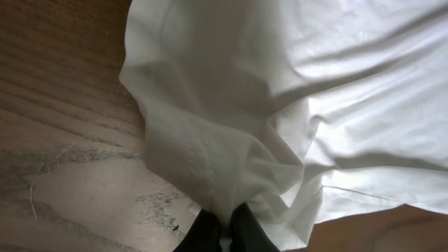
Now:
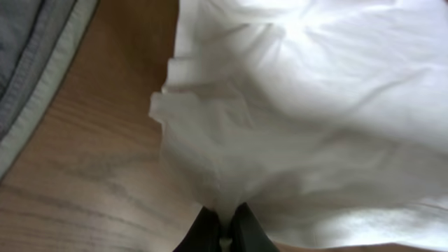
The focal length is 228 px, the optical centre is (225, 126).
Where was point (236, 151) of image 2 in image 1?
[237, 153]
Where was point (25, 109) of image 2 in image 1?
out of view
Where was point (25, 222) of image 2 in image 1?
out of view
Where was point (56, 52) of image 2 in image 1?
out of view
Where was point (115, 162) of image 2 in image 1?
[31, 166]
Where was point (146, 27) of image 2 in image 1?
out of view
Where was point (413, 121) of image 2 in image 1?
out of view
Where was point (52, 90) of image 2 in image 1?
out of view
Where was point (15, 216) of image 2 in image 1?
out of view
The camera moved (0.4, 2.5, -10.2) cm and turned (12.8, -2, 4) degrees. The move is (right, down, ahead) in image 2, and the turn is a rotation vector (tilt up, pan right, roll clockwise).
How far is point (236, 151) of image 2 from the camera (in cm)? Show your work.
Match in image 1: (237, 153)
Lens distortion: small
With the camera's turn undone = (237, 153) rotated by (-12.8, 2, -4) degrees = (250, 206)
Shift in y = 206 − 151 = 55 px
Pixels from centre = 206 − 126 = 80 px
Depth = (focal length × move down − pixels from centre × move ahead) / shift = (228 × 2.5 − 80 × (-10.2)) / 55 = (570 − (-816)) / 55 = 1386 / 55 = 25.2 cm
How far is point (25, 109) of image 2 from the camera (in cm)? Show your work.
Match in image 1: out of view, so can't triangulate
Estimated depth ≈ 20.7 cm
